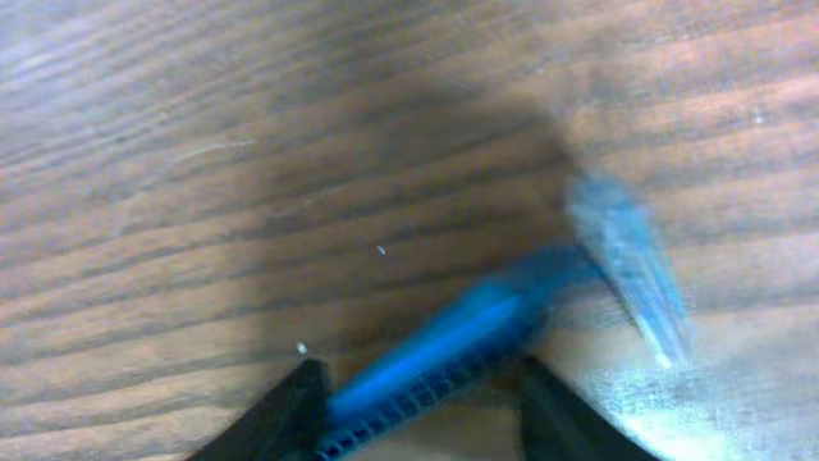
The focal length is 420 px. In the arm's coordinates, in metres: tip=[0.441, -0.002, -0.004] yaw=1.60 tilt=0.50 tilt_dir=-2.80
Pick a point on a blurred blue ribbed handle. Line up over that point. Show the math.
Blurred blue ribbed handle: pixel (448, 346)
Where the gripper would land: (408, 378)
Gap right in the image ≈ 0.009 m
Gap up in the image ≈ 0.010 m
Image right, in the arm's axes = (cos(yaw), sin(yaw)) = (cos(1.60), sin(1.60)) = (-0.029, 1.000)
Image up, in the arm's axes = (-sin(yaw), cos(yaw)) = (-1.000, -0.029)
Move = gap right · image right + gap up · image up = 0.009 · (-0.029, 1.000) + 0.010 · (-1.000, -0.029) = (-0.010, 0.009) m
Target = tip + move = (0.441, -0.002) + (-0.010, 0.009) = (0.431, 0.007) m
Length of the move = √((-0.010)² + 0.009²) = 0.013 m
Lined up before the move (within 0.02 m)? 0.013 < 0.02, so yes
